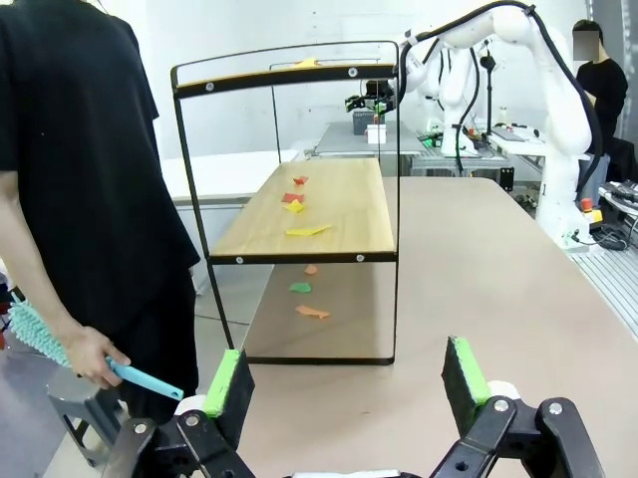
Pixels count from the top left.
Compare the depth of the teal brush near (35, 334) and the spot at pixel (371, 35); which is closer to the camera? teal brush near (35, 334)
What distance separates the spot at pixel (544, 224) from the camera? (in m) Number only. 0.95
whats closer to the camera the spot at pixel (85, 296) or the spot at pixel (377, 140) spot at pixel (85, 296)
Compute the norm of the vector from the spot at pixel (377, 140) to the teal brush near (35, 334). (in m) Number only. 2.00
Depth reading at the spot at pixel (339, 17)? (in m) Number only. 2.96
